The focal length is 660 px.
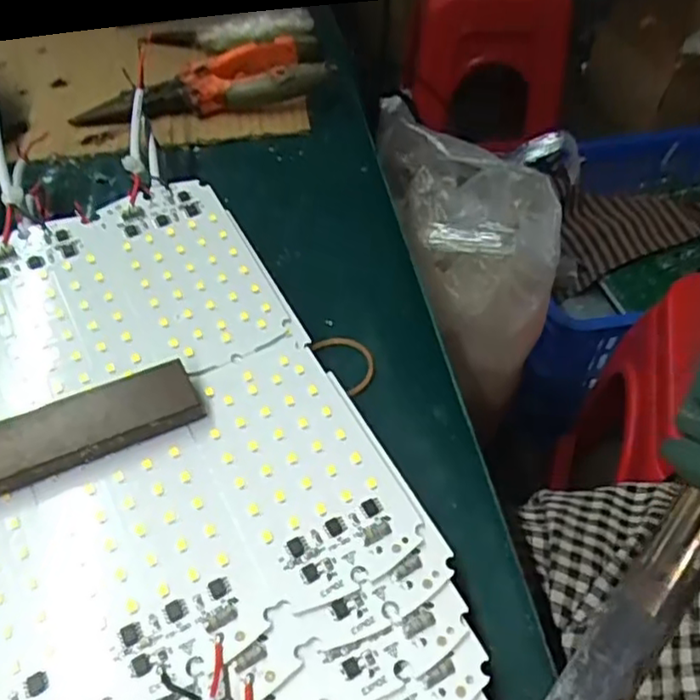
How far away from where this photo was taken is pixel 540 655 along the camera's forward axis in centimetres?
20.3

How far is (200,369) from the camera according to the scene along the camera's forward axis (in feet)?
0.76

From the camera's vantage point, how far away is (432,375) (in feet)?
0.90

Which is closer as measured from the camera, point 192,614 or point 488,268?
point 192,614

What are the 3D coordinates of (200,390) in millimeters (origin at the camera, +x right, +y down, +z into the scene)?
(-51, 14, 225)

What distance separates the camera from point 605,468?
0.99 m

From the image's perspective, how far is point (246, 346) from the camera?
239 millimetres

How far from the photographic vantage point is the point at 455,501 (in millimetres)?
236

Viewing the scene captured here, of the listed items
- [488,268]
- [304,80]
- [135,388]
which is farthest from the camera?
[488,268]

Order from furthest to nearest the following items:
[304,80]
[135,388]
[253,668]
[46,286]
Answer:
[304,80], [46,286], [135,388], [253,668]

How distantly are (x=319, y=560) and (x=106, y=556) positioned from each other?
62 mm

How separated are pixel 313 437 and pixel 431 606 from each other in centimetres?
6.4

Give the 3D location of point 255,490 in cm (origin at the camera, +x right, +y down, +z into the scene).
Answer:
(-2.9, 4.4, 20.6)

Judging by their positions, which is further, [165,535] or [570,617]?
[570,617]

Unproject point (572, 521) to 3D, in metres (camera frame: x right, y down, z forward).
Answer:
(0.113, 0.087, 0.338)

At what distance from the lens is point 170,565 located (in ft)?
0.63

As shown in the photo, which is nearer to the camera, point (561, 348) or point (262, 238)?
point (262, 238)

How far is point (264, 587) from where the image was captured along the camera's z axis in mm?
188

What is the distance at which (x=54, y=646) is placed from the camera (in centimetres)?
17.8

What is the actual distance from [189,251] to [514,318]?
35.2 centimetres

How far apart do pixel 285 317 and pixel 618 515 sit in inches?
8.53

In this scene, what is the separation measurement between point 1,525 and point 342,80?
31.3 centimetres

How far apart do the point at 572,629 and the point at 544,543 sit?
0.05 meters
